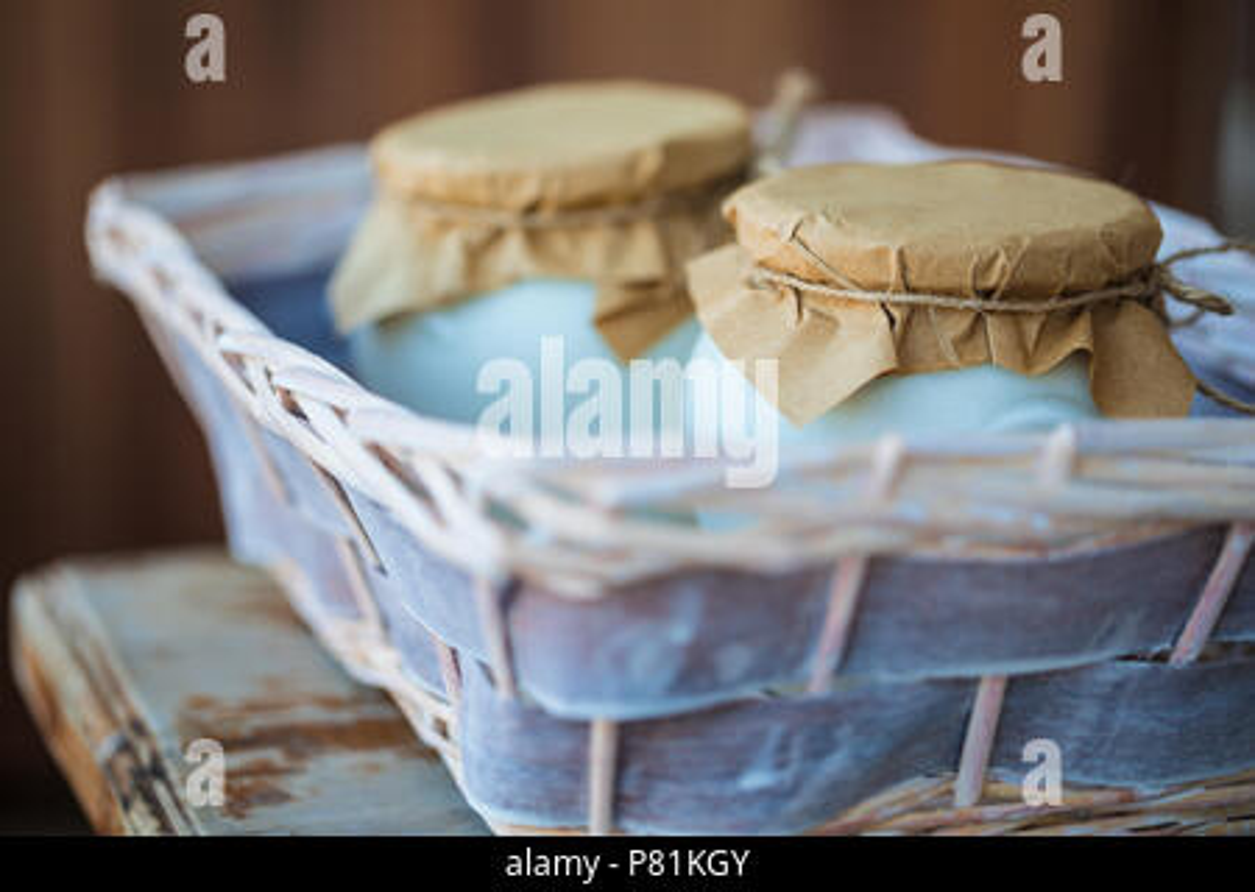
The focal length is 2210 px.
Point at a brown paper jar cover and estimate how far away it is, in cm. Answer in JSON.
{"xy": [935, 257], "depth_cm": 48.0}
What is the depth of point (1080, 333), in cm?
48.9
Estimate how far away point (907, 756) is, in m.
0.48
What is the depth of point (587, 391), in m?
0.58
